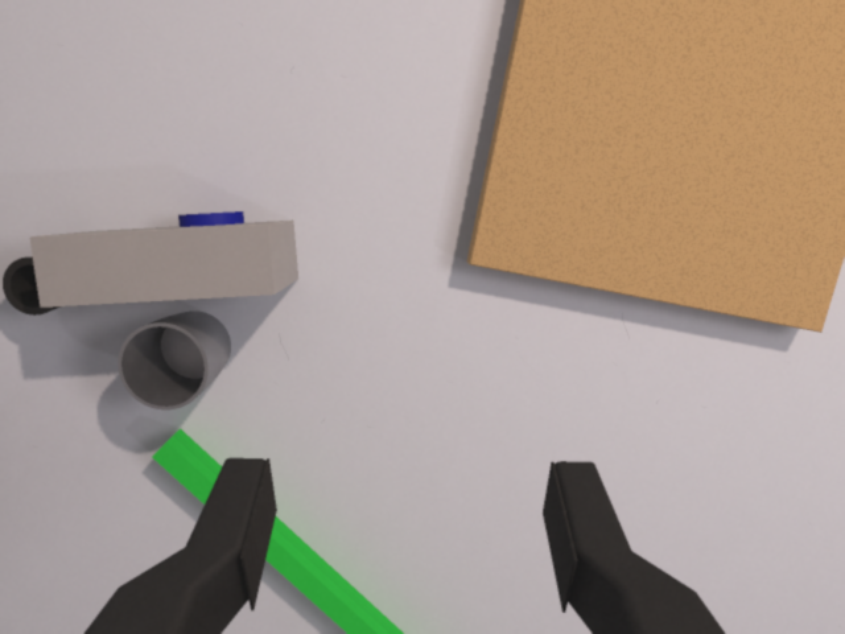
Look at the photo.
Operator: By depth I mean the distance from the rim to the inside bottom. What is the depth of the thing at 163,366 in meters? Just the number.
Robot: 0.049
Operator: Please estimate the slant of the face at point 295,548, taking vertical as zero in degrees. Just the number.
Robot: 1
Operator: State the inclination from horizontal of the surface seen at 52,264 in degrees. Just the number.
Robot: 0
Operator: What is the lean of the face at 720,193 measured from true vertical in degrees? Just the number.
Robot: 90
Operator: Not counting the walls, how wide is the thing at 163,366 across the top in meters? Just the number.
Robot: 0.043
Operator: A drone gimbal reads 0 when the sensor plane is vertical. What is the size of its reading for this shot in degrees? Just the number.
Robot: 80
